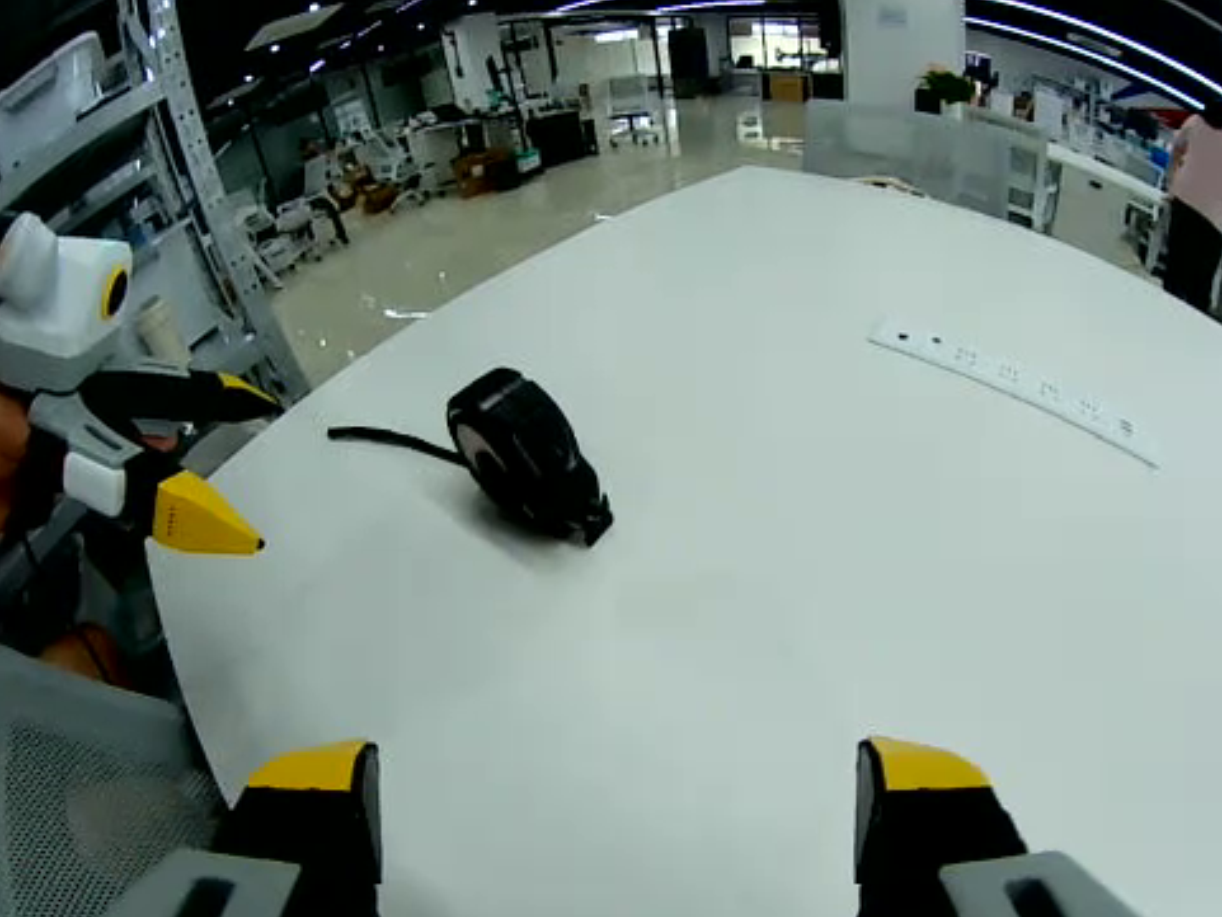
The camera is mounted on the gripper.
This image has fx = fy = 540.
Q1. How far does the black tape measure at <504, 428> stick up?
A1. Its top is 0.082 m up.

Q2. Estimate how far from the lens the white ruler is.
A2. Depth: 0.331 m.

